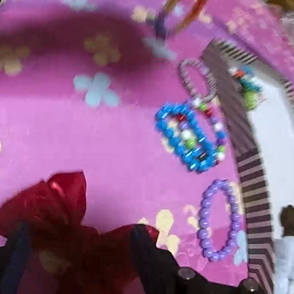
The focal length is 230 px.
### is point 3,162 more distant from the lens than point 146,196
No.

### is the shiny dark red ribbon bow at pixel 66,213 more distant from the lens than point 178,44
No.

### is point 0,262 more distant from the lens than point 48,22
No.

### For this image, is point 91,195 less than 0.1 meters away from the camera?
No.

### What depth does the camera see point 55,109 at?
~0.170 meters.

### Estimate the true distance between the shiny dark red ribbon bow at pixel 66,213 and point 178,44.
~0.254 meters.

